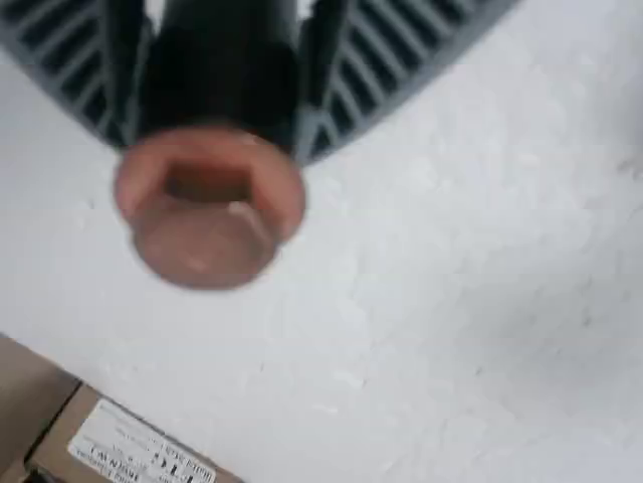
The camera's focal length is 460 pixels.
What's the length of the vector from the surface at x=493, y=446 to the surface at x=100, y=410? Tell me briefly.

About 8.3 inches apart.

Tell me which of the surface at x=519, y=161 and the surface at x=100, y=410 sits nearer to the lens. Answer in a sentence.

The nearer one is the surface at x=100, y=410.

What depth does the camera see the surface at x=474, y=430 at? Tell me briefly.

About 9.5 inches from the camera.

